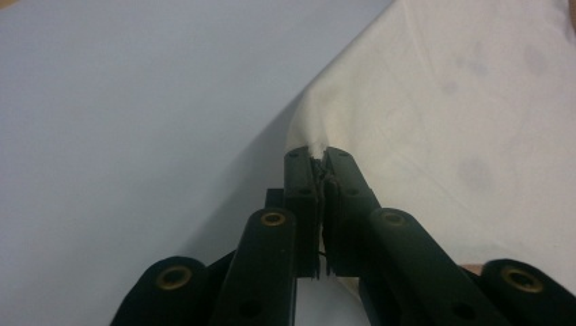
please estimate depth for the spot at (507, 107)
Roughly is fine.
0.19 m

Which of the two, the spot at (453, 69) or the spot at (78, 234), is further from the camera?
The spot at (453, 69)

Which object, the spot at (367, 288) or the spot at (37, 140), has more distance to the camera?
The spot at (37, 140)

How far off is the spot at (378, 296) from whoever took this picture? Roughly is fine.
0.07 m

I need to know if the spot at (304, 35) is closer than 0.5 m to the camera. True or false?
True

Any idea how far the spot at (37, 140) is from the spot at (367, 288)? Roughly is fine.
0.18 m

